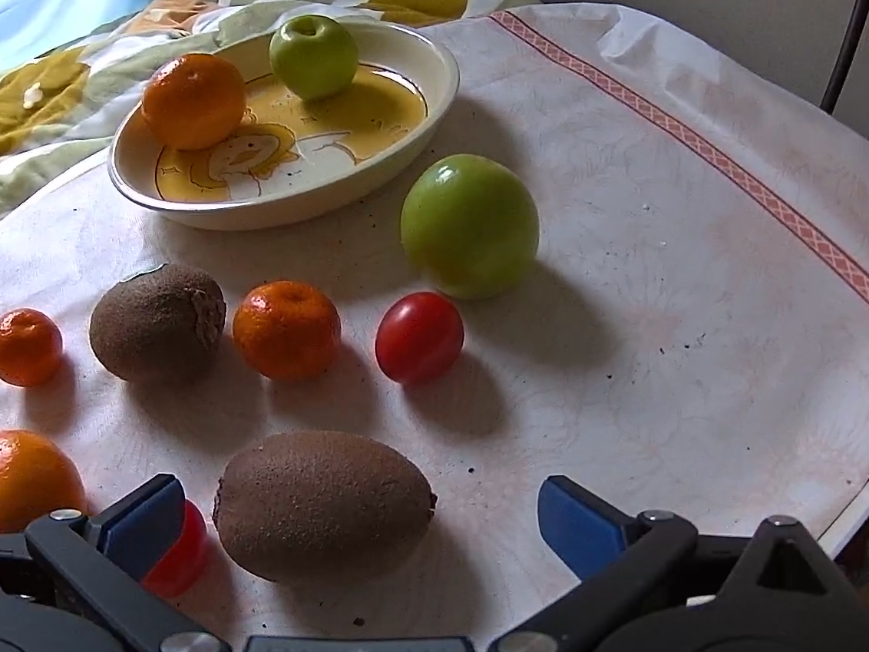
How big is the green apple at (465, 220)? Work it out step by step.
Physical size: about 5.5 cm
Edge pixels: (420, 176), (522, 277)
Size in pixels = sqrt((522 - 420)^2 + (277 - 176)^2) = 144 px
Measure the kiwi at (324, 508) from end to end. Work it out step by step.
Physical size: about 6.5 cm
Edge pixels: (214, 508), (433, 508)
Size in pixels = 433 - 214 = 219 px
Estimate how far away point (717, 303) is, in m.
0.21
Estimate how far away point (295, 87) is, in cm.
31.7
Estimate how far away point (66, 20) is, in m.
1.19
